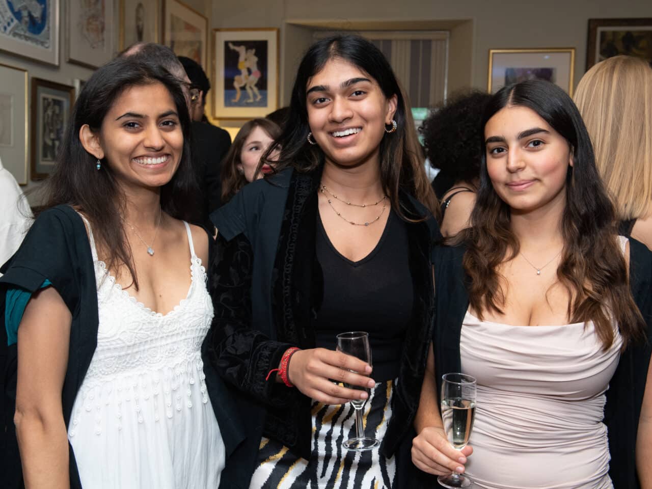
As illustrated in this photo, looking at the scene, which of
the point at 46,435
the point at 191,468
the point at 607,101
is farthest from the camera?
the point at 607,101

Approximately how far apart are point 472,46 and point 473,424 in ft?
20.9

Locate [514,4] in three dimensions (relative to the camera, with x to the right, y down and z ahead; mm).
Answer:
(2092, -2656, 7148)

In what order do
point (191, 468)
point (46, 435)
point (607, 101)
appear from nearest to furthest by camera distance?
point (46, 435) → point (191, 468) → point (607, 101)

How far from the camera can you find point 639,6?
693cm

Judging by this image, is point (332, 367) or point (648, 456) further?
point (648, 456)

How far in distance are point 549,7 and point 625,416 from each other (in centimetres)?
636

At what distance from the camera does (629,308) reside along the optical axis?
1707 mm

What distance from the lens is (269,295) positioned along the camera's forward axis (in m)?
1.77

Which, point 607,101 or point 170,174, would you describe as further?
point 607,101

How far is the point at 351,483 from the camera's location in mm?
1746

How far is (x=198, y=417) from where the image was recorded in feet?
5.71

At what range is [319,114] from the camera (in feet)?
6.01

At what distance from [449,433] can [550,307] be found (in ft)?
1.57

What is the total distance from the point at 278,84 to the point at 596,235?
5.93m

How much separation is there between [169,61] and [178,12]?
3986 millimetres

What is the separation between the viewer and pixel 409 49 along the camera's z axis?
813 cm

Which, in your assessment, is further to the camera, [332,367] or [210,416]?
[210,416]

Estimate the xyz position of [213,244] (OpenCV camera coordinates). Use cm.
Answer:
(-35, 0, 200)

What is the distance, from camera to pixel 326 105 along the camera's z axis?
1.84 metres

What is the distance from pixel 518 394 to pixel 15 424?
4.11ft

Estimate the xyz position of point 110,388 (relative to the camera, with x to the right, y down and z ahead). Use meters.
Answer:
(-0.53, 0.36, 1.59)

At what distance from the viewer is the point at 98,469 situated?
157 centimetres
